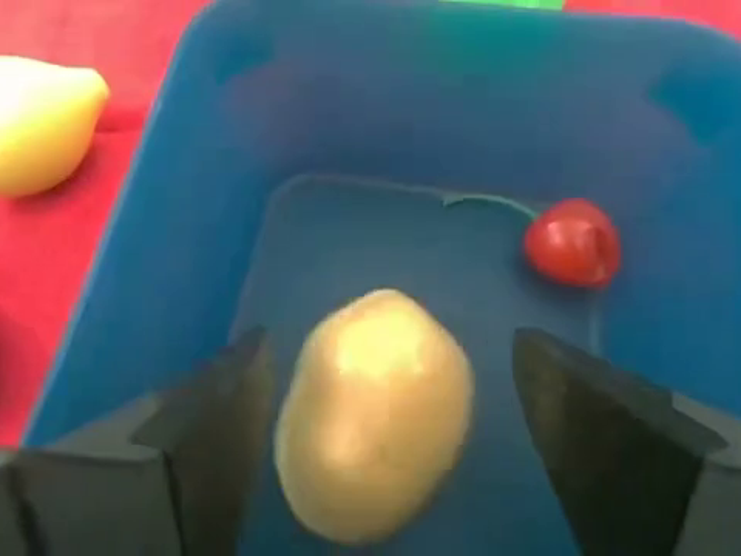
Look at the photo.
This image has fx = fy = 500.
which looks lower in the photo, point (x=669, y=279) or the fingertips The fingertips
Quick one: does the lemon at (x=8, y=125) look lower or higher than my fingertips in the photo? Higher
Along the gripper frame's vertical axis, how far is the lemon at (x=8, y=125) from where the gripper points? 0.045 metres up
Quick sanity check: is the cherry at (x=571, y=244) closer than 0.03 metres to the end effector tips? No
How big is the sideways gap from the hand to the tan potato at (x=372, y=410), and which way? 0.003 metres to the left
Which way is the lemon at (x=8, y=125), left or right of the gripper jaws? Left
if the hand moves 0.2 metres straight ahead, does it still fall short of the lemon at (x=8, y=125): No
